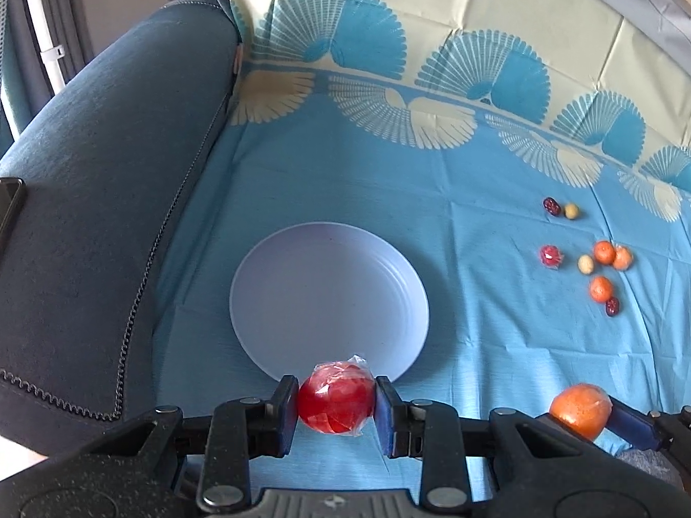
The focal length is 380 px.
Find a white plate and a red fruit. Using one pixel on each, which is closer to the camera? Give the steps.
White plate: at (328, 298), depth ≈ 38.8 cm
Red fruit: at (333, 403), depth ≈ 13.4 cm
Compare the depths: 13.4 < 38.8
Closer: red fruit
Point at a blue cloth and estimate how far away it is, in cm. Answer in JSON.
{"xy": [477, 339], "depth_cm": 39.0}
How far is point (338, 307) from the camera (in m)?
0.384
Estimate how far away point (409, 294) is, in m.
0.393
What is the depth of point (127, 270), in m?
0.298
